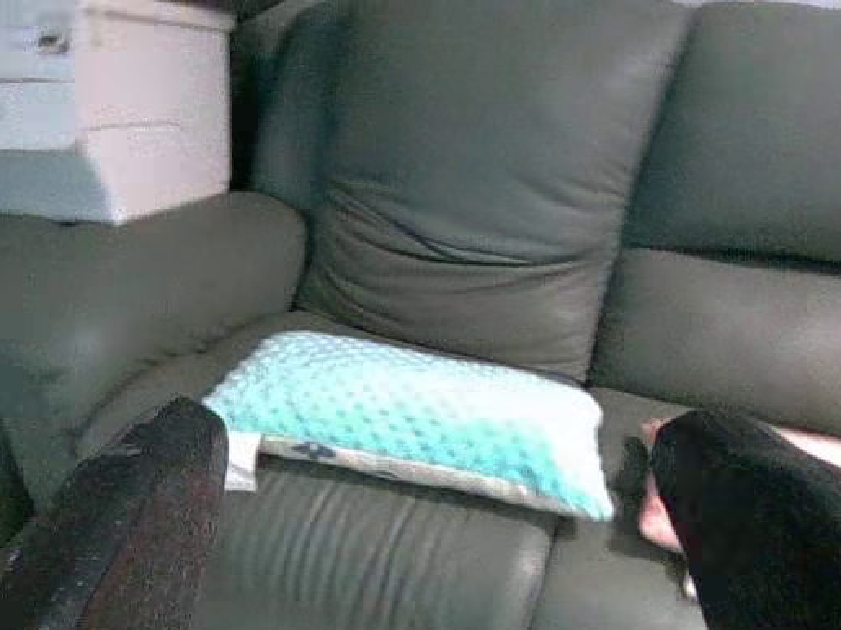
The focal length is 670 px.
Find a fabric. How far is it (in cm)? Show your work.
Location: (405, 415)
Endpoints: (227, 377), (597, 453)
Size in pixels = sqrt((597 - 227)^2 + (453 - 377)^2) = 378 px
True size: about 41.9 cm
Depth = focal length * true size / size in pixels = 670 * 41.9 / 378 = 74.3 cm
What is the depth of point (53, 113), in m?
0.839
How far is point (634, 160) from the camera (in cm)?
102.0
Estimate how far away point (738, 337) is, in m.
0.972
